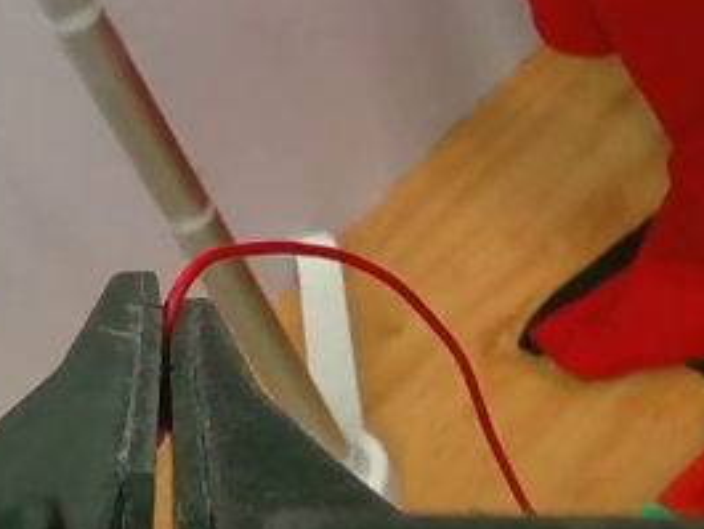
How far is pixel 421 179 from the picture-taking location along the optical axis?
2.735 ft

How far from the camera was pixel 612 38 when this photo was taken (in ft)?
2.259

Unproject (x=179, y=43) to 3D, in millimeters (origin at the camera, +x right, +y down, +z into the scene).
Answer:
(-100, -127, 650)

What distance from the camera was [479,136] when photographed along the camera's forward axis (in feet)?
2.772

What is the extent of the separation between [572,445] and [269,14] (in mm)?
303

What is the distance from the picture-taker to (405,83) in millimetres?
803

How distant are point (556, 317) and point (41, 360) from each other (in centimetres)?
30.6

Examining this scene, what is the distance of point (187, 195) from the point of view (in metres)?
0.485

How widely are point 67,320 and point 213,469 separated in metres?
0.613

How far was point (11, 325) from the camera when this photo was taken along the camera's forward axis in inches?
25.62

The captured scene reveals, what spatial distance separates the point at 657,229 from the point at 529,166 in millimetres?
120

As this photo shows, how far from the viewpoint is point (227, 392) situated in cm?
10.6

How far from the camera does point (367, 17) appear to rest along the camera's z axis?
2.459 ft

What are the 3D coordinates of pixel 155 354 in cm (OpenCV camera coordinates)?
(-2.1, 0.9, 11.8)

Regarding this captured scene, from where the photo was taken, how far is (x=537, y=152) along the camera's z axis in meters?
0.823

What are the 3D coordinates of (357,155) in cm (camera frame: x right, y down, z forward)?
(0.1, -7.6, 80.0)

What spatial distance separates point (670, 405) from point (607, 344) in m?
0.046

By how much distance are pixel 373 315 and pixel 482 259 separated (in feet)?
0.262
